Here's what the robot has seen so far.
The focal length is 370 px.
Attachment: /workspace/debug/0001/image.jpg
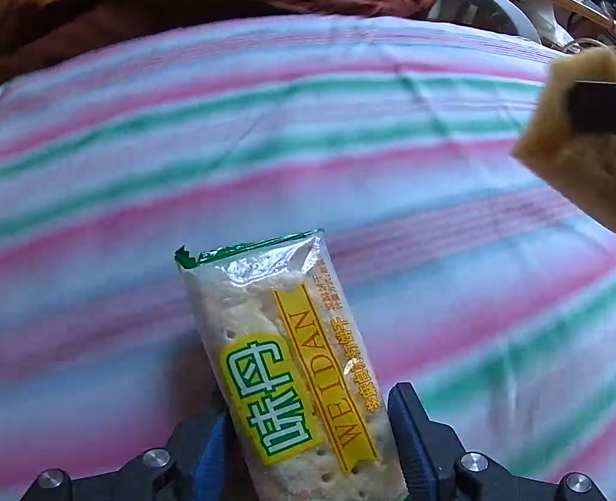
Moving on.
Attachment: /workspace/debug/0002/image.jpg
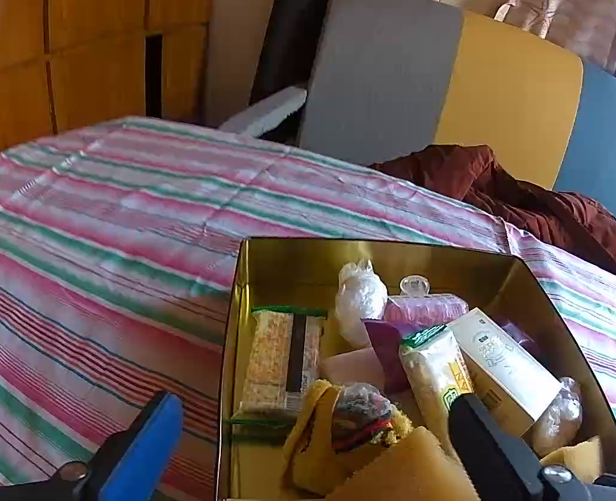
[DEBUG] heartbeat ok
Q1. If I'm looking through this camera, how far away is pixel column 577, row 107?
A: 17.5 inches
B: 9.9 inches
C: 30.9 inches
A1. C

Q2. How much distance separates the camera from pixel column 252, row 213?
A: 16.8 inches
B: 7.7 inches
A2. A

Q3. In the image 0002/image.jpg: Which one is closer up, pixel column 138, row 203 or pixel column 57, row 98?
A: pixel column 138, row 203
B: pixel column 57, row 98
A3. A

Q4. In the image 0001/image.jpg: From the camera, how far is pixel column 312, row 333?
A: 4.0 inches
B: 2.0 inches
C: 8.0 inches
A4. A

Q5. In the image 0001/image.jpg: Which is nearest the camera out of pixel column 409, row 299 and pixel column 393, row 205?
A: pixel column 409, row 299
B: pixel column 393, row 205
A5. A

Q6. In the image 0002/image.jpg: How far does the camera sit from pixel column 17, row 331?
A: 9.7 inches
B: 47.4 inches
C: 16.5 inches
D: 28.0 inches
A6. A

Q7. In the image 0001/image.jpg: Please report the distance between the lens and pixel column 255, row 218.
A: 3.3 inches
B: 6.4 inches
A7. B

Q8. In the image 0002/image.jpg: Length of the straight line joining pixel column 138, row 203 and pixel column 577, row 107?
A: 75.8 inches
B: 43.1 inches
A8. B

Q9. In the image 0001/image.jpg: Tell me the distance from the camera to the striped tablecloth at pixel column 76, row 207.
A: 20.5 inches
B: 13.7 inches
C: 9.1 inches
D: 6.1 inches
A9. D

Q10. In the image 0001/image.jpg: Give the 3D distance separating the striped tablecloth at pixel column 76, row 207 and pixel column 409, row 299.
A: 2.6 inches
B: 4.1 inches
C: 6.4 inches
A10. C

